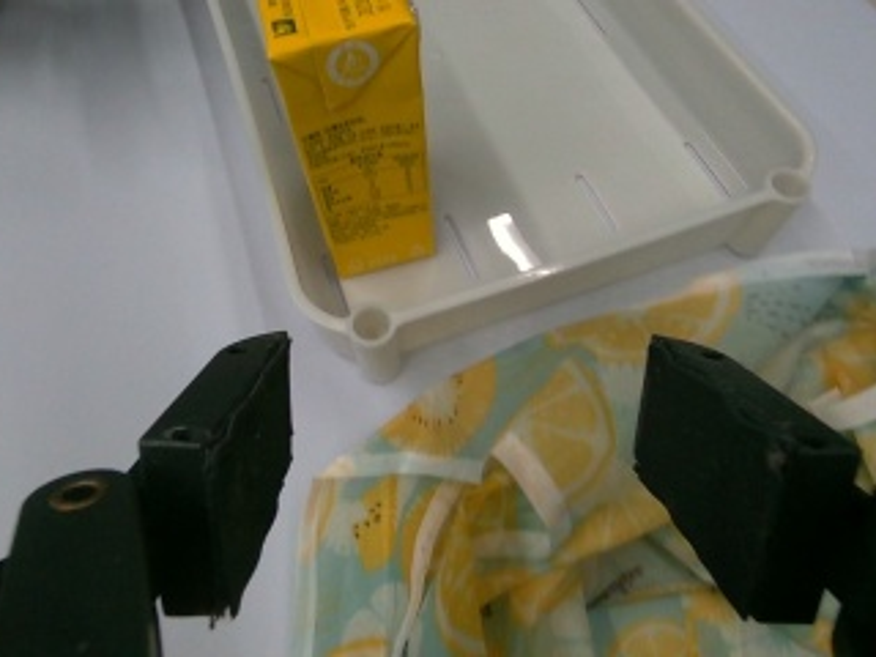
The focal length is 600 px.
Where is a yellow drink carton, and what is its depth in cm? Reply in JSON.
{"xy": [340, 42], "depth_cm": 15.6}
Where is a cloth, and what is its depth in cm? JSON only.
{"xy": [494, 546], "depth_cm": 15.7}
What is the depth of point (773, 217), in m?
0.222
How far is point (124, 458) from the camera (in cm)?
22.0
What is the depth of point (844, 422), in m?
0.184
